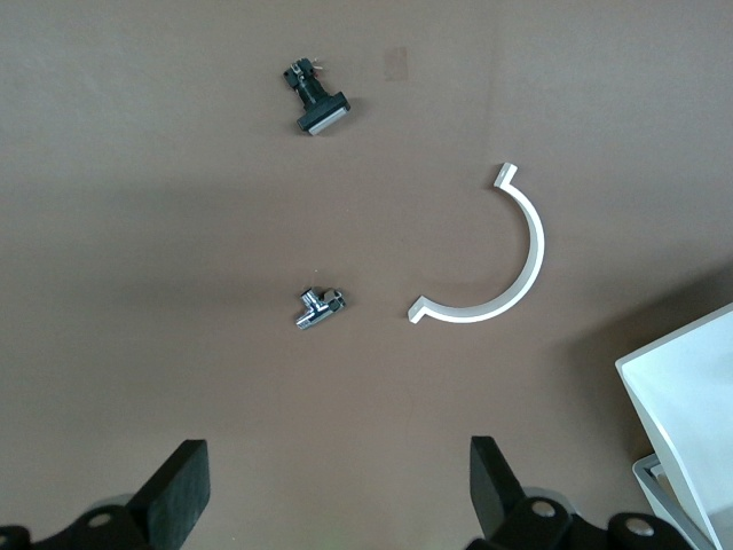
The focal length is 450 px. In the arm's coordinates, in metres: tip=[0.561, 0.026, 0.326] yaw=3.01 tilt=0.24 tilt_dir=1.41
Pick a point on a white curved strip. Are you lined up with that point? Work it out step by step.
White curved strip: at (474, 314)
Where the gripper would land: (362, 238)
Error right in the image ≈ 0.123 m
Error up in the image ≈ -0.086 m
Image right, in the arm's axes = (cos(yaw), sin(yaw)) = (cos(3.01), sin(3.01)) = (-0.991, 0.131)
Image up, in the arm's axes = (-sin(yaw), cos(yaw)) = (-0.131, -0.991)
Move = error right * image right + error up * image up = 0.123 * (-0.991, 0.131) + (-0.086) * (-0.131, -0.991) = (-0.111, 0.101) m
Target = tip + move = (0.561, 0.026) + (-0.111, 0.101) = (0.450, 0.127) m
Length of the move = sqrt((-0.111)^2 + 0.101^2) = 0.150 m
Lined up (within 0.02 m)? 0.150 >= 0.02, so no
